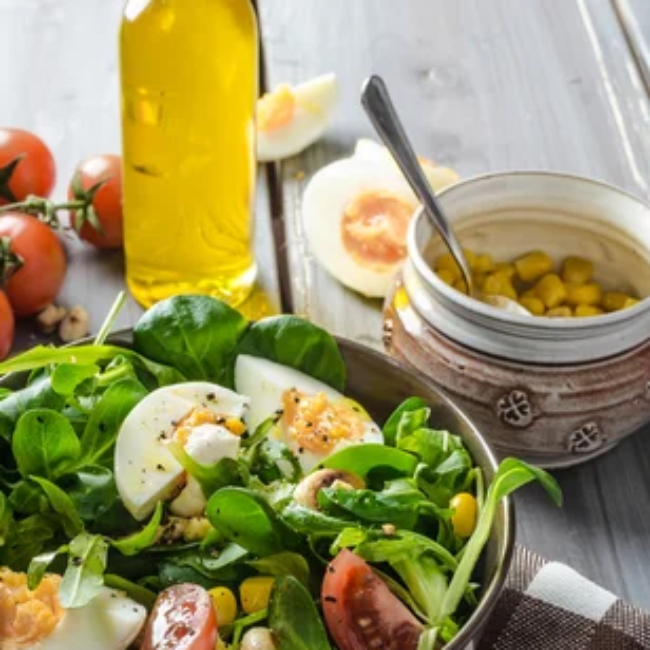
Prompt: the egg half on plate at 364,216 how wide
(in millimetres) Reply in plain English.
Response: The egg half on plate at 364,216 measures 40 millimetres across.

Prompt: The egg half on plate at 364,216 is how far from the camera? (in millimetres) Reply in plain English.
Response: In camera coordinates, the egg half on plate at 364,216 has a depth of 874 millimetres.

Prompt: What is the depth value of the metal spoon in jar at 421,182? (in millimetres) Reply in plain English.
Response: The camera sees the metal spoon in jar at 421,182 at a depth of 789 millimetres.

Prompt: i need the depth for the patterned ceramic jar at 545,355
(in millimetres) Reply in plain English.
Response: From the look of it, the patterned ceramic jar at 545,355 is 754 millimetres from the camera.

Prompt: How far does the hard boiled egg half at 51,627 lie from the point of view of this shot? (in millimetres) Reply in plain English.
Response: Looking through the camera, the hard boiled egg half at 51,627 is about 640 millimetres away.

